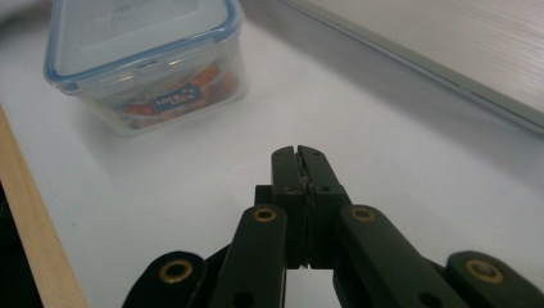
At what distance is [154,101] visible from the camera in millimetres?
195

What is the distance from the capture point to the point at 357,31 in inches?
9.20

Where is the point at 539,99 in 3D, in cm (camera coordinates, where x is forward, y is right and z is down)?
(17.6, 17.0, -3.4)

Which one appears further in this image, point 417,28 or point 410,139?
point 417,28

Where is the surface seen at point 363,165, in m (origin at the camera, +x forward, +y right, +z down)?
(0.185, 0.061, 0.008)

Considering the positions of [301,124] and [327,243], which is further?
[301,124]

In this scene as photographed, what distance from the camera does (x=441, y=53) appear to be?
20.5cm

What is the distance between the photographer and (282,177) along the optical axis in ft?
0.289

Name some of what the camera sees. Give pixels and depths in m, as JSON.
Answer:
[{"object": "container", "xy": [144, 60], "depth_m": 0.163}, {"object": "table", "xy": [35, 244], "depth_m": 0.186}]

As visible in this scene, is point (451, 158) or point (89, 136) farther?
point (89, 136)

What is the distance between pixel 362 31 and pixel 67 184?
261mm

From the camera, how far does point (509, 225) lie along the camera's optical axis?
0.513 feet

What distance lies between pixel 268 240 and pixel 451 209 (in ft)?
0.490

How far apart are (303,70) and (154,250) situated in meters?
0.175

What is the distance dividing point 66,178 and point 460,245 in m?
0.269

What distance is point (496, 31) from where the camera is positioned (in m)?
0.209

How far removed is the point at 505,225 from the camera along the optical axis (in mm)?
157

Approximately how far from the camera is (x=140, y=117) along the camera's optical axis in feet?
0.673
